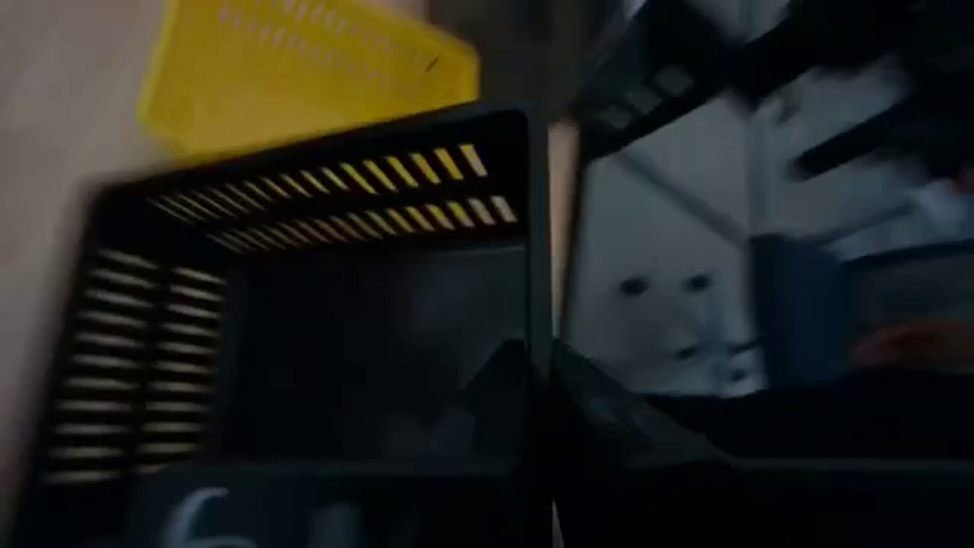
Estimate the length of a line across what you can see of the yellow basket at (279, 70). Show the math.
Actual span ≈ 18.0 cm
Edge pixels: (148, 77), (477, 77)
Apparent span = 477 − 148 = 329 px
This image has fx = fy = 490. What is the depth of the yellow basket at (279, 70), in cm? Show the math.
Distance = focal length × actual span / apparent span = 490 × 18.0 / 329 = 26.8 cm
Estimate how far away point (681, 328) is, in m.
1.87
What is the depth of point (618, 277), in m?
1.74
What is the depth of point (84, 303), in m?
0.16
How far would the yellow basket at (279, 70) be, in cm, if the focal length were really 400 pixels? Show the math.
Distance = focal length × actual span / apparent span = 400 × 18.0 / 329 = 21.9 cm
